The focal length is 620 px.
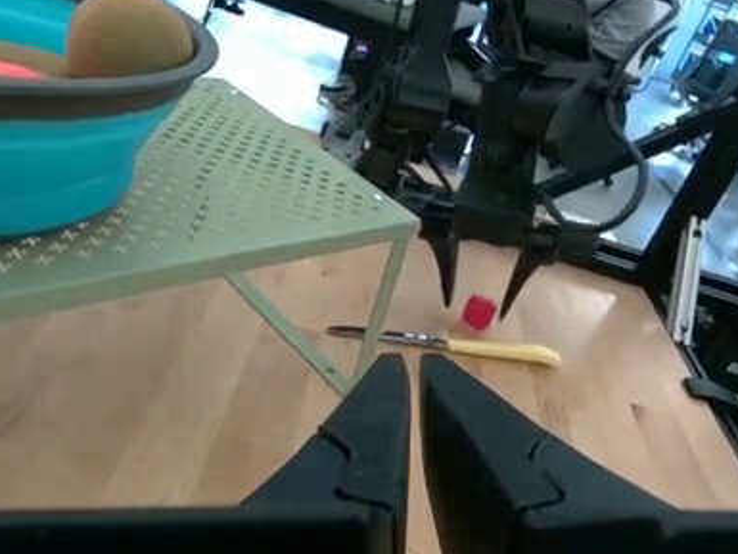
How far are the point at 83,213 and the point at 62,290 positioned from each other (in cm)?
3.7

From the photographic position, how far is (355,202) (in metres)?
0.37

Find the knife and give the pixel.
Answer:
(453, 347)

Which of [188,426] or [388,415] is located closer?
[388,415]

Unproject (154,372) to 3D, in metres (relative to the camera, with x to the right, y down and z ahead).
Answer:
(-0.146, 0.065, 0.417)

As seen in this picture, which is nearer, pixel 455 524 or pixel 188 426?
pixel 455 524

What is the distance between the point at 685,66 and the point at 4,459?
17.607 feet

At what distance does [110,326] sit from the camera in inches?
17.39

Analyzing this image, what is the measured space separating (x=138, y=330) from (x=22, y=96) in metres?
0.29

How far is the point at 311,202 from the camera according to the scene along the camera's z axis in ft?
1.16

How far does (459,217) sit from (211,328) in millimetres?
217

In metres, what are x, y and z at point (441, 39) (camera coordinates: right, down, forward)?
(0.078, -0.258, 0.669)

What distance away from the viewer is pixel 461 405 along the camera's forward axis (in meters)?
0.08

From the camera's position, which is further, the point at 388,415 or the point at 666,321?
the point at 666,321

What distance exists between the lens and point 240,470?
0.37 meters

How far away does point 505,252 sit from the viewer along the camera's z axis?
2.453 feet

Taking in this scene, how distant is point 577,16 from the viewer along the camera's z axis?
0.48 meters

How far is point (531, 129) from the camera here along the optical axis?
0.47 metres
